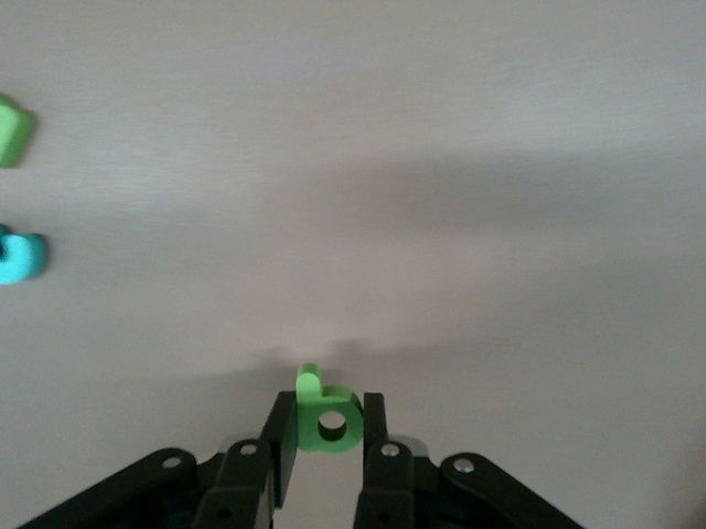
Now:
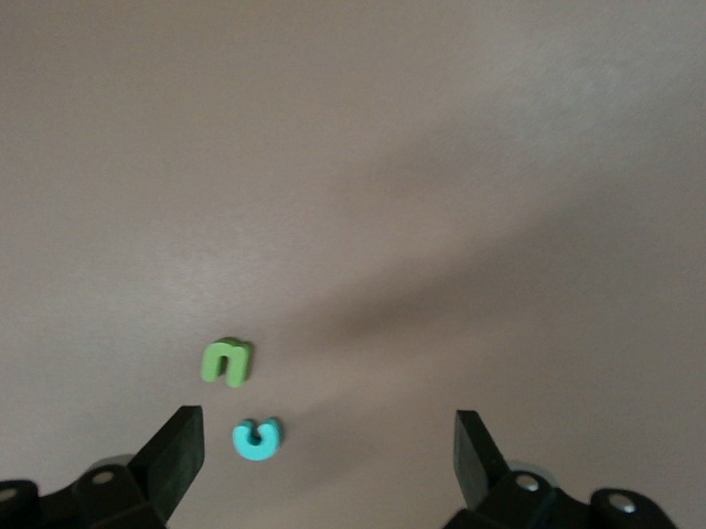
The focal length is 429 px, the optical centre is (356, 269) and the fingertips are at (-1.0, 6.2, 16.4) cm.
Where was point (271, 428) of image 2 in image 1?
[27, 245]
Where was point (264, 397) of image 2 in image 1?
[30, 200]
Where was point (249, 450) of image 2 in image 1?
out of view
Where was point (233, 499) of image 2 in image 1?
out of view
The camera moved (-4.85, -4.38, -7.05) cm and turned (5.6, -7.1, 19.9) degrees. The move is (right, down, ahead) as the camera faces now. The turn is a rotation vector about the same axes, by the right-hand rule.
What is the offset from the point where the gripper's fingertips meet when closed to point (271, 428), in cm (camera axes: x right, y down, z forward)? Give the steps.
In image 1: (27, 245)
Lens distortion: small
Without the rotation = (27, 245) rotated by (-5.6, 7.1, -19.9) degrees = (118, 383)
Disparity in x = 118 - 271 = -153 px
Pixels from centre = 118 - 356 = -238 px
Depth = (focal length * move right - pixels from centre * move ahead) / disparity = (429 * (-4.85) - (-238) * (-7.05)) / (-153) = (-2080.65 - 1677.9) / (-153) = -3758.55 / (-153) = 24.6 cm
Right of the camera = (x - centre x) * depth / focal length = (271 - 356) * 24.6 / 429 = -4.9 cm
Down from the camera = (y - centre y) * depth / focal length = (428 - 269) * 24.6 / 429 = 9.1 cm
From the fingertips = (right, down, depth) - fingertips = (-4.9, 9.1, 24.6) - (-1.0, 6.2, 16.4) = (-3.9, 2.9, 8.2) cm
Would the fingertips close on that exact spot? no
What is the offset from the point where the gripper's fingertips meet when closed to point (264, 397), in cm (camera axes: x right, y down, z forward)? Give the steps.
In image 1: (30, 200)
Lens distortion: small
Without the rotation = (30, 200) rotated by (-5.6, 7.1, -19.9) degrees = (109, 342)
Disparity in x = 109 - 264 = -155 px
Pixels from centre = 109 - 356 = -247 px
Depth = (focal length * move right - pixels from centre * move ahead) / disparity = (429 * (-4.85) - (-247) * (-7.05)) / (-155) = (-2080.65 - 1741.35) / (-155) = -3822 / (-155) = 24.7 cm
Right of the camera = (x - centre x) * depth / focal length = (264 - 356) * 24.7 / 429 = -5.3 cm
Down from the camera = (y - centre y) * depth / focal length = (397 - 269) * 24.7 / 429 = 7.4 cm
From the fingertips = (right, down, depth) - fingertips = (-5.3, 7.4, 24.7) - (-1.0, 6.2, 16.4) = (-4.3, 1.2, 8.3) cm
Would the fingertips close on that exact spot? no
